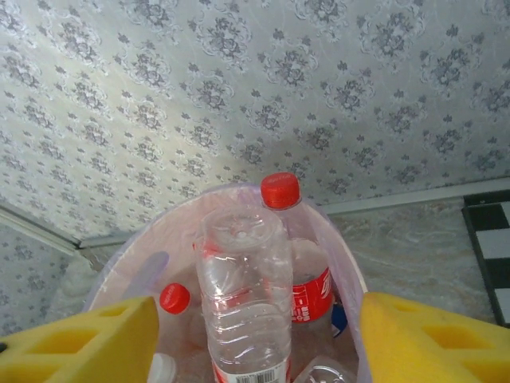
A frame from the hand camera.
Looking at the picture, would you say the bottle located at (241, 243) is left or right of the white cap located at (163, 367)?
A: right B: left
A
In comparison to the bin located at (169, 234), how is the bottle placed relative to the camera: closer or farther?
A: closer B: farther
A
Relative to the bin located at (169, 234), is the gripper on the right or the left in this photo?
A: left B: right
B
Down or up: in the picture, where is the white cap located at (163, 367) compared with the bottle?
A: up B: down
B
